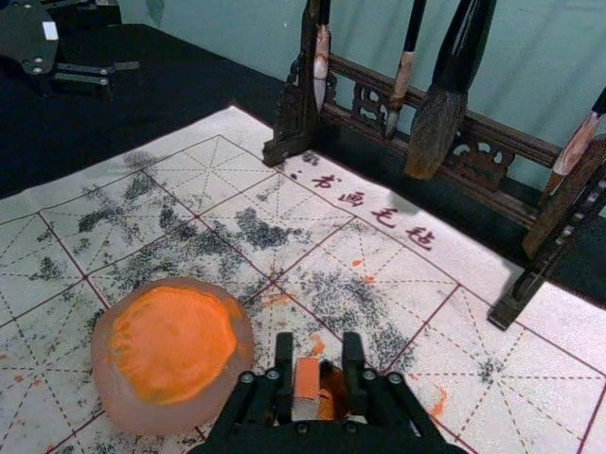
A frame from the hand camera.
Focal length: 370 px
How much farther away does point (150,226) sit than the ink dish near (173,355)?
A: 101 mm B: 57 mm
A
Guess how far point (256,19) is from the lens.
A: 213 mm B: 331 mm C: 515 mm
C
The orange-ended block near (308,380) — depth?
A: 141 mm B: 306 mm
A
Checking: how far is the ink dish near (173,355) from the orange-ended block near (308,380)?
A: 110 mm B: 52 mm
A
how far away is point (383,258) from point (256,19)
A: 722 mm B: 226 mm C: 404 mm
C
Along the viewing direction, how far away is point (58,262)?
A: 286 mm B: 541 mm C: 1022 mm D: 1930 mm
A
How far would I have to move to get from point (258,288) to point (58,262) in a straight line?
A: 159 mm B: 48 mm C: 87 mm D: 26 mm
A
